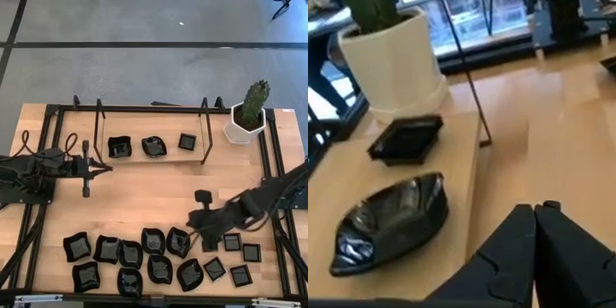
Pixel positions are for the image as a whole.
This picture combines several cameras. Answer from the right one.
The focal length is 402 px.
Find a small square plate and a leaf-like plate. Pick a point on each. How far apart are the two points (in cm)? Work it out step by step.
Small square plate: at (408, 138), depth ≈ 41.4 cm
Leaf-like plate: at (391, 220), depth ≈ 30.4 cm
Gap in the image plane ≈ 6.7 cm
Depth gap = 41.4 − 30.4 = 11.0 cm
Straight-line distance = √(gap in the image plane² + depth gap²) = √(6.7² + 11.0²) = 12.9 cm
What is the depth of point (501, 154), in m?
0.473
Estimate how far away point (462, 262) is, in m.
0.295
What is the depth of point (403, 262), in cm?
30.7
